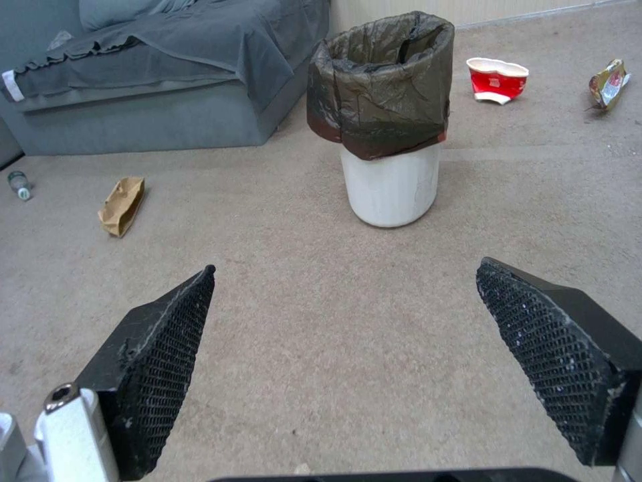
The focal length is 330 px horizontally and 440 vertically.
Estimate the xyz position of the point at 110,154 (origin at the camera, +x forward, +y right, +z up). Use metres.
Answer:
(1.405, -0.912, 0.290)

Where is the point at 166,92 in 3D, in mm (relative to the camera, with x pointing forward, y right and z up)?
(1154, -549, 405)

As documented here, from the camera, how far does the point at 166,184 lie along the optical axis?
3.598ft

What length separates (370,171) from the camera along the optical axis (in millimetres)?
655

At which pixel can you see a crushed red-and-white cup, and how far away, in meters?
(497, 80), 0.939 meters

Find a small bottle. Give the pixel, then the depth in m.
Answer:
(19, 185), 1.304 m

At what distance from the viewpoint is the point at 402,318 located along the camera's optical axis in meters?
0.55

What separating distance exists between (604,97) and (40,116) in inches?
80.71

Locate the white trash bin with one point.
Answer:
[391, 187]

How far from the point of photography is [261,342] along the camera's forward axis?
573 millimetres

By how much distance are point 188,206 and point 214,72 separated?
336mm

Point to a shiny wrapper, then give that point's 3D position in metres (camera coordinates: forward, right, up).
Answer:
(608, 83), at (0.801, 0.720, 0.300)

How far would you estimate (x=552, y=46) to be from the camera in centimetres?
111.0

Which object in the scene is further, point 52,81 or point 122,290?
point 52,81

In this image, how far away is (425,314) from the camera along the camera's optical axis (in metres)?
0.54

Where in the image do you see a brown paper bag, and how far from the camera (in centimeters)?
(122, 205), 100.2 centimeters

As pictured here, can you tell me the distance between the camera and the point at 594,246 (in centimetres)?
56.2

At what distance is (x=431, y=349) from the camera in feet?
1.64

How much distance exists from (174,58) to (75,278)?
58.3cm

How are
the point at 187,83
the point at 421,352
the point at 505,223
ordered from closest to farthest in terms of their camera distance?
the point at 421,352
the point at 505,223
the point at 187,83

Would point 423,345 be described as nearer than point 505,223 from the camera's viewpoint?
Yes

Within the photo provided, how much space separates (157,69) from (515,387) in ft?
3.91
